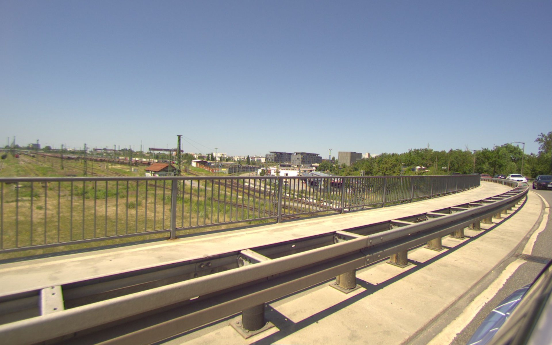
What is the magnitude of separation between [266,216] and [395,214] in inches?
1542

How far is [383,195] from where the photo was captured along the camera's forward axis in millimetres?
9275

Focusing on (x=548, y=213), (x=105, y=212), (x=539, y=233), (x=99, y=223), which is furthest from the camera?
(x=105, y=212)

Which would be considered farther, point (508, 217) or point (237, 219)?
point (237, 219)

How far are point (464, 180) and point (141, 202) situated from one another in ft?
172

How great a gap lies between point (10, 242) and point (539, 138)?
280ft

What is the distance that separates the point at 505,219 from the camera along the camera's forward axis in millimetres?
8139

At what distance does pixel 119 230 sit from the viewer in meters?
36.3

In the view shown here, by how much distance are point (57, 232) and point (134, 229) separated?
27.9 ft

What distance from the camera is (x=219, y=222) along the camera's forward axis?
4343cm

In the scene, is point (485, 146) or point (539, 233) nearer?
point (539, 233)

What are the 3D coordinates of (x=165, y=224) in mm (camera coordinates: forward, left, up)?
(40310, 15122, -7574)

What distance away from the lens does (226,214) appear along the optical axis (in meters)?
48.5

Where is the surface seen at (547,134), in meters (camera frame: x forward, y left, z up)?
(55.52, -53.49, 6.55)

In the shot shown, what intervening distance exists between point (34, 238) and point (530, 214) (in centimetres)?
4110

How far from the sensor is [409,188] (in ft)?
35.0

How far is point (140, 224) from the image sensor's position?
131ft

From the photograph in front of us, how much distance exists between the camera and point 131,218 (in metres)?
43.8

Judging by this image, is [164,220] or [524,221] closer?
[524,221]

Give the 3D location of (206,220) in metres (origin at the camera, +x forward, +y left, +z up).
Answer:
(43.73, 10.02, -7.58)

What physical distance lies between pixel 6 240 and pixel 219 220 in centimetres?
2441

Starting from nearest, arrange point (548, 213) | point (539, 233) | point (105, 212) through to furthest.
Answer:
1. point (539, 233)
2. point (548, 213)
3. point (105, 212)

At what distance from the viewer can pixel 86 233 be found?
113 ft
